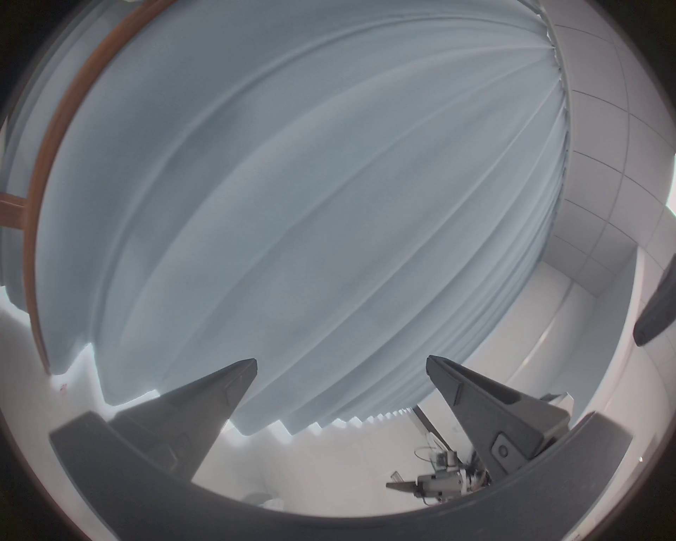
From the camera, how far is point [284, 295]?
It's roughly 25.9 centimeters from the lens.

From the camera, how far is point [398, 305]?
It's roughly 37.1 centimeters from the lens.

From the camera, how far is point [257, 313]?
It's roughly 25.5 centimeters from the lens.

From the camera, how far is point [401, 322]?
It's roughly 37.1 centimeters from the lens.

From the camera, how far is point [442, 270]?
It's roughly 36.9 centimeters from the lens.

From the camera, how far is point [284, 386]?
It's roughly 37.4 centimeters from the lens.

